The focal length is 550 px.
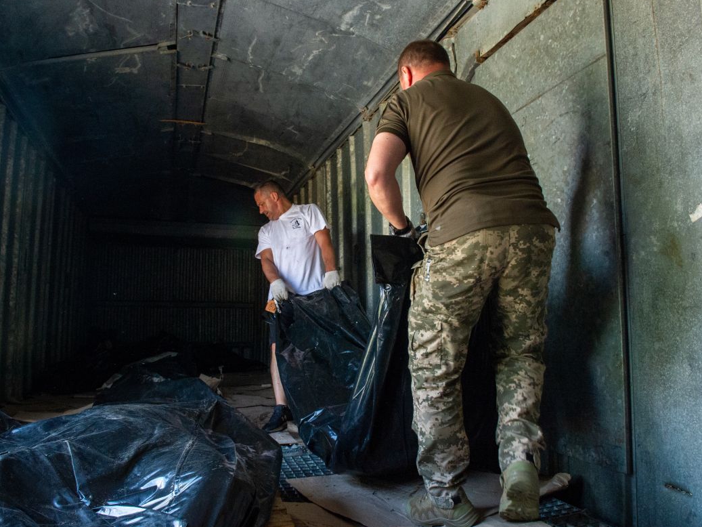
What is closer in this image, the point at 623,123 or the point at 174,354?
the point at 623,123

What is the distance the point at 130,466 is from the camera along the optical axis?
137cm

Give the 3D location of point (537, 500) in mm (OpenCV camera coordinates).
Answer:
(594, 756, 1789)

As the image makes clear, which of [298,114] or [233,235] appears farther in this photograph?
[233,235]

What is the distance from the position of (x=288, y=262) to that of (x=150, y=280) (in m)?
4.76

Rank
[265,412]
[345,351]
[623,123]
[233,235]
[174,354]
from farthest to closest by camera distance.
[233,235]
[174,354]
[265,412]
[345,351]
[623,123]

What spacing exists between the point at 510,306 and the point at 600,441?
0.60 meters

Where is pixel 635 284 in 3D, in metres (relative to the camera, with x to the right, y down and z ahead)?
(0.98, 0.07, 1.94)

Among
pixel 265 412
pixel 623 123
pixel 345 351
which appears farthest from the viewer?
pixel 265 412

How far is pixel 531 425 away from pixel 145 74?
3.63m

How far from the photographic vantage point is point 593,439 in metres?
2.07

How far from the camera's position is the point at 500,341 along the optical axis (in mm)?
2050

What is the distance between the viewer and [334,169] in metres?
5.01

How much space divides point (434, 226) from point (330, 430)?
99cm

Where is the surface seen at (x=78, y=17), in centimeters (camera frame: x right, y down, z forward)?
(-163, -147, 325)

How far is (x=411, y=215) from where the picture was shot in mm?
3531

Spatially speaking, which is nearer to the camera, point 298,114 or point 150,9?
point 150,9

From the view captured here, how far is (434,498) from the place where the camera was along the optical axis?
187 cm

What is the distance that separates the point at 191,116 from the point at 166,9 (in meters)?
1.60

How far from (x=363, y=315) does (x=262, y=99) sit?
217 centimetres

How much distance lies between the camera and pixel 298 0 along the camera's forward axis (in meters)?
3.14

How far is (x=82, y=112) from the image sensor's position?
4476 mm

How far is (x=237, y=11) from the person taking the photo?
3358 millimetres
